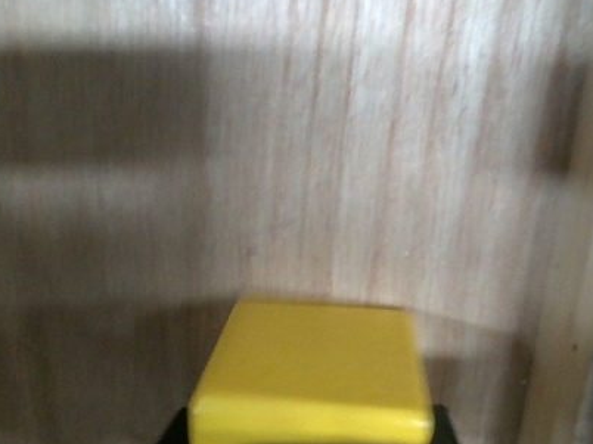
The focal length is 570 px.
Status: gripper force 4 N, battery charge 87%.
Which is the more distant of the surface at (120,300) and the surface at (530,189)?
The surface at (120,300).
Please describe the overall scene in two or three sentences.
A smooth, plain object with a bright yellow top is seen at the bottom of the view, with small dark parts visible on either side of it. Behind it is a pale, wood-grained surface crossed by several soft shadows. A lighter wooden strip runs along the right edge, and the image is somewhat blurred.
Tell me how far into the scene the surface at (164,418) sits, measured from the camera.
18.4 cm.
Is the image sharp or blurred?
The image is somewhat blurred.
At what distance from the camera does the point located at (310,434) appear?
11.4 cm.
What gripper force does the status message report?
4 N
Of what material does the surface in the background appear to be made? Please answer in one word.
Wood
